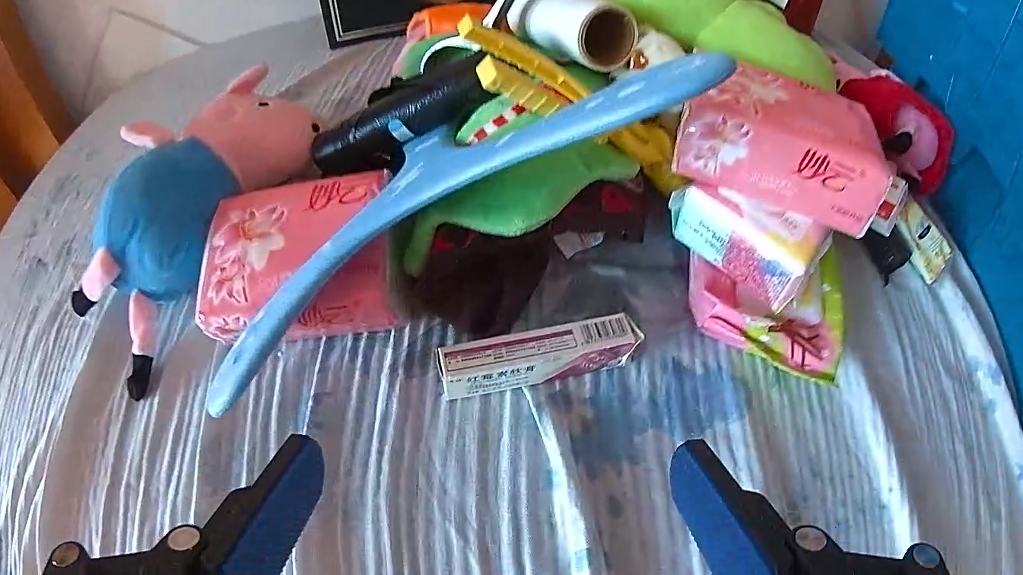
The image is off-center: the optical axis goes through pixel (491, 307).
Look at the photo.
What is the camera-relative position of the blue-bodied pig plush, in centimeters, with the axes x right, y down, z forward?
(-18.7, -6.9, 22.3)
